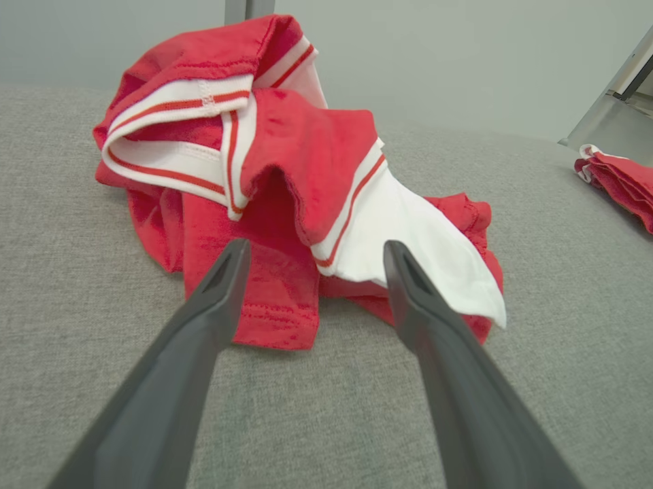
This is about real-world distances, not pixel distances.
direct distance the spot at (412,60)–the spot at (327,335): 686 mm.
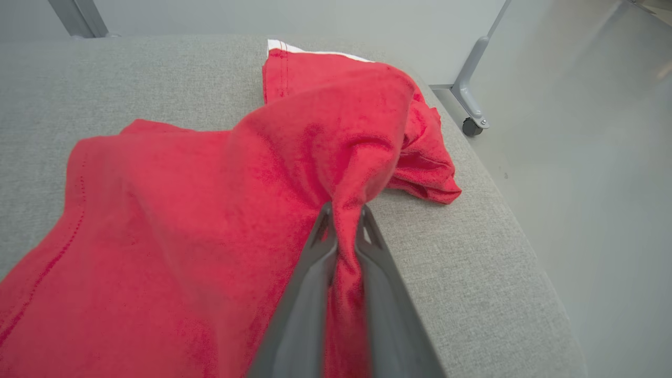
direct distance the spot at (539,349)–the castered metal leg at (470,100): 876 mm.
